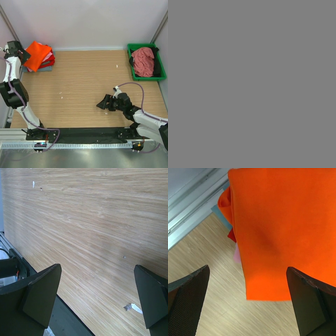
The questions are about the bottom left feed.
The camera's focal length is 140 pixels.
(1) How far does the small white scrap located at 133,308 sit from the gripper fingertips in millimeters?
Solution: 67 millimetres
